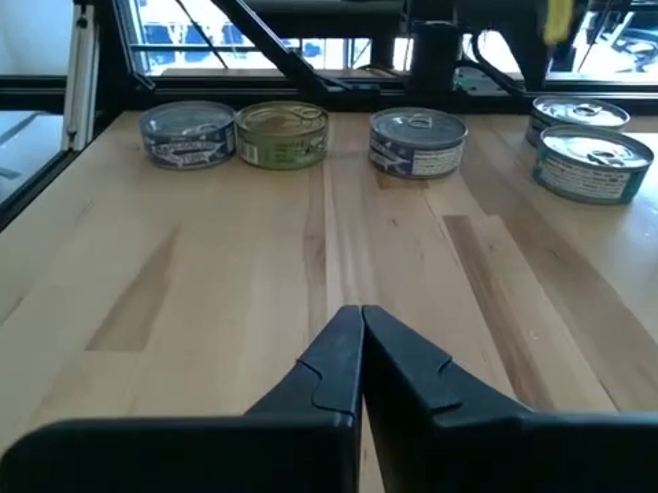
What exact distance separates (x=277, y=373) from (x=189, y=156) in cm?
23.4

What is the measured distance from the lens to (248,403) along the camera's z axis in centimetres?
20.2

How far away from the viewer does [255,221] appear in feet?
1.065

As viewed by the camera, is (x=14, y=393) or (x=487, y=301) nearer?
(x=14, y=393)

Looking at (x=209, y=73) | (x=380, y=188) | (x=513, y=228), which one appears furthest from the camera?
(x=209, y=73)

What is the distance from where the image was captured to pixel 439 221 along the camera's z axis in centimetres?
33.1

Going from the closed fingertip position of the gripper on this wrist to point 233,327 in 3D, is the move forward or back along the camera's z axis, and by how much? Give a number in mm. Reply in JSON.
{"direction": "forward", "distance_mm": 131}

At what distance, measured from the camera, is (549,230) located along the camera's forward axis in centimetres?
32.4

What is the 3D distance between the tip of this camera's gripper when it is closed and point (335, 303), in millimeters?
148

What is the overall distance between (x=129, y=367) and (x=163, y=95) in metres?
0.376

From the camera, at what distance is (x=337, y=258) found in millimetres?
292

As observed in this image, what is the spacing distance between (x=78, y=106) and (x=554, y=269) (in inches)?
17.21

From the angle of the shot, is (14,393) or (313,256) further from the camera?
(313,256)

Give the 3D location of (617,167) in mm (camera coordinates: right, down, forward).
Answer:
(219, -60, 339)

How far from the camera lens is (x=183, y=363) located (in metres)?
0.219

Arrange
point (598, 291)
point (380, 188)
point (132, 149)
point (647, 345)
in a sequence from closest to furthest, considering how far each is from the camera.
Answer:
point (647, 345) → point (598, 291) → point (380, 188) → point (132, 149)

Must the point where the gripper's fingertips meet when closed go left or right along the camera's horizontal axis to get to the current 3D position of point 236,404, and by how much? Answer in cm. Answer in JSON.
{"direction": "left", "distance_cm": 5.1}

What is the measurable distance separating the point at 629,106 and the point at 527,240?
13.36 inches

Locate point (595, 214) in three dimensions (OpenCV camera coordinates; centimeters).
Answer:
(20.6, -2.5, 34.5)

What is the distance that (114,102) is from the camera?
1.600 ft

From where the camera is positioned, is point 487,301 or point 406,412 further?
point 487,301

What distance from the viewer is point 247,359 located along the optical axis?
0.223 metres

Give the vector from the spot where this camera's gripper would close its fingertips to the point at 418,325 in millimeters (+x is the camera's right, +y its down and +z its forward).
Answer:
(40, 24, 136)

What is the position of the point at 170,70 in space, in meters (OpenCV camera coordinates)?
(-0.218, -0.242, 0.611)

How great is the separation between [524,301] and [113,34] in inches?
18.32

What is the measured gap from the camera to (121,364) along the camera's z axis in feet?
0.713

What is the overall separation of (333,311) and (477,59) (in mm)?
396
